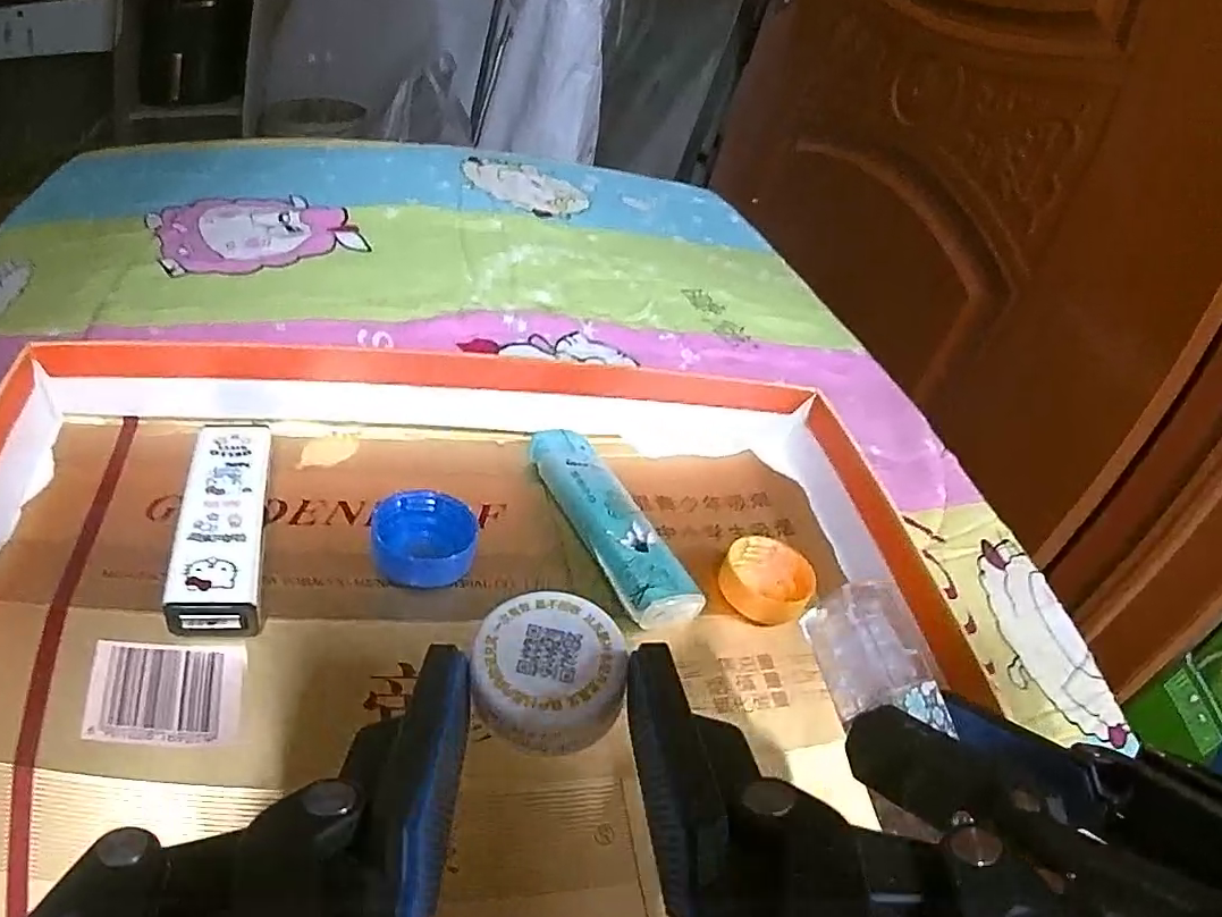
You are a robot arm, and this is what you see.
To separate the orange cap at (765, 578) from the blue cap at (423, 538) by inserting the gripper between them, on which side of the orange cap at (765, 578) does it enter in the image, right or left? left
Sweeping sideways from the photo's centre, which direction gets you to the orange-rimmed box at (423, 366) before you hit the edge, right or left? left
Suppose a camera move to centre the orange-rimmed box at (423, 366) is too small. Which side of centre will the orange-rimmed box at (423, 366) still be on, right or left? left
